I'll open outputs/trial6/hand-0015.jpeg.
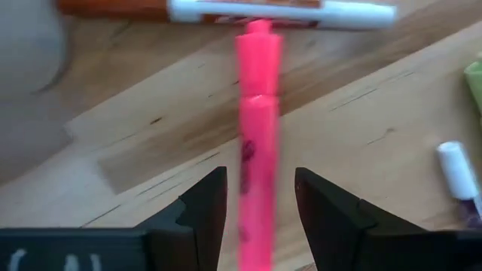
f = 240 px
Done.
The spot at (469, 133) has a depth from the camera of 4.7 inches.
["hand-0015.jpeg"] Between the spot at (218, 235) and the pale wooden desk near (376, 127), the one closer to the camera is the spot at (218, 235).
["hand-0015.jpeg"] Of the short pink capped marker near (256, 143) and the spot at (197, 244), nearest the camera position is the spot at (197, 244).
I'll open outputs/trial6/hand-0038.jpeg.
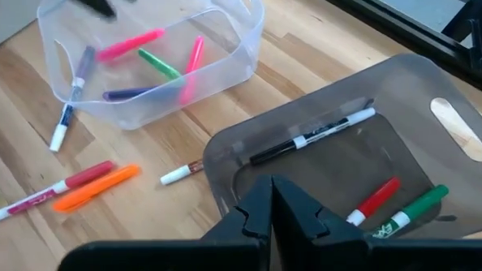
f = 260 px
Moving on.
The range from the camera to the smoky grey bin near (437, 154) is 9.4 inches.
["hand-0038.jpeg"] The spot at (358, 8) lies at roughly 12.4 inches from the camera.
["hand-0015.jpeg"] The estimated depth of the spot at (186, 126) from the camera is 4.6 inches.
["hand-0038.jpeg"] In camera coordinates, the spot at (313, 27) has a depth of 12.7 inches.
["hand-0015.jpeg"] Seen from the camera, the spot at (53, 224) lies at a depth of 5.1 inches.
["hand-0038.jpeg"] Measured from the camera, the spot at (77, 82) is 12.3 inches away.
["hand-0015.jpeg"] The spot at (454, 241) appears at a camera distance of 1.5 inches.
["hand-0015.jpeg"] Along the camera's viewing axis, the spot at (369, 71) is 4.3 inches out.
